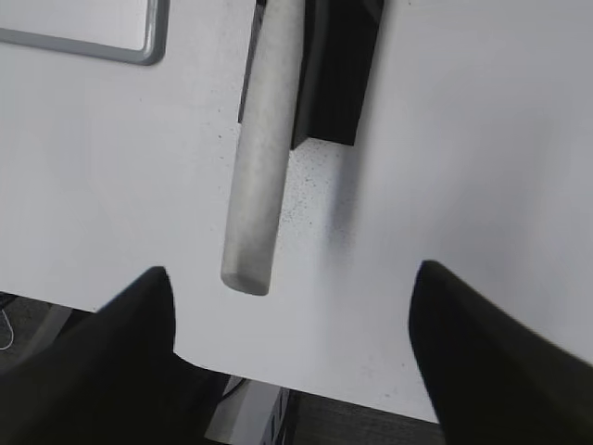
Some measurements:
quick check: the knife handle at (263, 157) or the point at (275, 378) closer to cam?
Answer:
It's the knife handle at (263, 157).
What distance is the point at (283, 382) from the camera at?
Answer:
It's 14 inches away.
What is the distance between the camera and the point at (87, 167)?
Answer:
Approximately 13 inches.
So how far away from us is the point at (3, 24) in this picture?
Answer:
The point at (3, 24) sits about 12 inches away.
Distance of the point at (340, 41) from the lens?
Answer:
Roughly 11 inches from the viewpoint.
Find the distance between the point at (580, 141) and the camera.
Answer:
Close to 11 inches.
